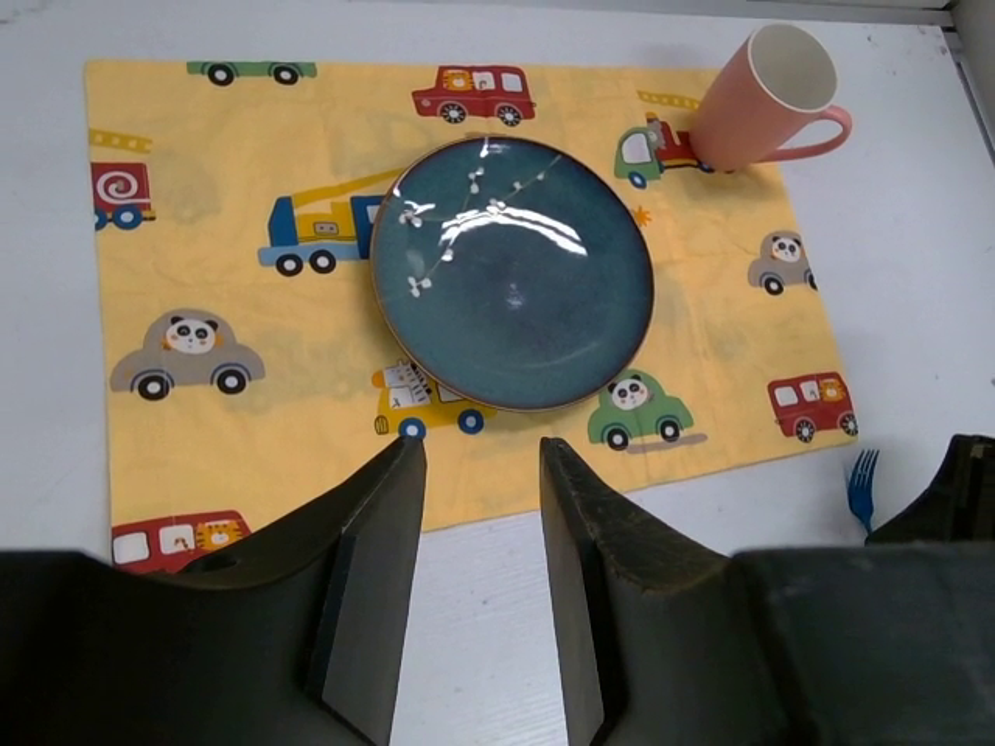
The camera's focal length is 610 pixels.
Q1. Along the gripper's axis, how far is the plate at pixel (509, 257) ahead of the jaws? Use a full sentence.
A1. For the fingertips to be even with the plate, the arm must advance 0.286 m.

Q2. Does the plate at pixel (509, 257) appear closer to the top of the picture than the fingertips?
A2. Yes.

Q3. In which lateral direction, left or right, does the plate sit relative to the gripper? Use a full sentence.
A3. The plate lies to the gripper's right.

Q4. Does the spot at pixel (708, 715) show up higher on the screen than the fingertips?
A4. No.

